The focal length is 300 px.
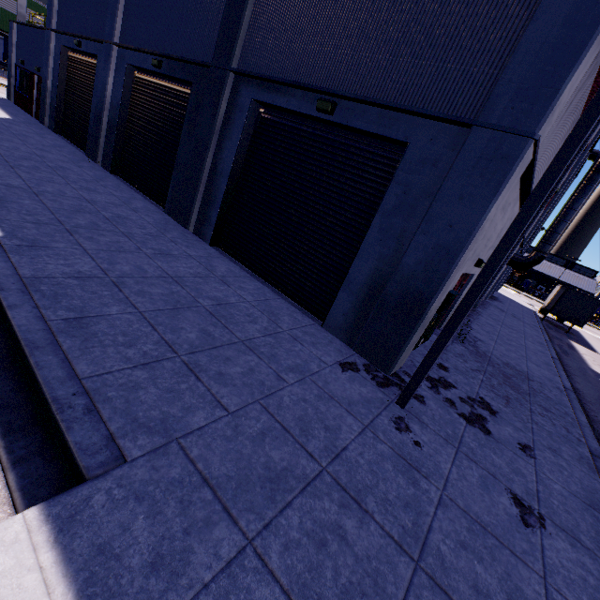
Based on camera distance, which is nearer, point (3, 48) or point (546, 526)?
point (546, 526)

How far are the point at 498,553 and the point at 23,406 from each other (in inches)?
219

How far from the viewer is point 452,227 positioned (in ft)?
18.1

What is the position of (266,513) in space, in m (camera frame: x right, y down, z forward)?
(-0.32, 2.08, 2.92)

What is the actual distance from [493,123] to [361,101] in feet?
8.94

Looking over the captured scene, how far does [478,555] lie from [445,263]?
427 cm

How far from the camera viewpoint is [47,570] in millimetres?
2031

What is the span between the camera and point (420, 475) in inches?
164

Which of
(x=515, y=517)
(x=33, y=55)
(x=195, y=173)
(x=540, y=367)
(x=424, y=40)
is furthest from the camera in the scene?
(x=33, y=55)

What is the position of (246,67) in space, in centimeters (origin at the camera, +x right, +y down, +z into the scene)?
(-153, -660, 850)

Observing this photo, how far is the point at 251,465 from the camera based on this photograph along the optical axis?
3316mm

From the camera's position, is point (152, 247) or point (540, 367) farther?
point (540, 367)

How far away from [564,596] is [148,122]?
54.4ft

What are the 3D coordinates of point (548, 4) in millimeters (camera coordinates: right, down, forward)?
(3779, -4491, 4555)

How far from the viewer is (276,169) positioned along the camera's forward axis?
28.0 ft

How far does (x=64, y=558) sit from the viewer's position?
212 centimetres

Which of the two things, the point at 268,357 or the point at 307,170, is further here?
the point at 307,170

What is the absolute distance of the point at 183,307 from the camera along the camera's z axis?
5.69 m

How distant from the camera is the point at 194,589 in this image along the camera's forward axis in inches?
88.0

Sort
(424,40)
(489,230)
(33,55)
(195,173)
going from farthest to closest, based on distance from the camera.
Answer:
(33,55), (195,173), (489,230), (424,40)

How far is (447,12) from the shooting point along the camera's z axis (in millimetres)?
5523

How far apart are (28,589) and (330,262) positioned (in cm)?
691

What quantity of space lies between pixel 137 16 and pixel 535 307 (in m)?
54.8
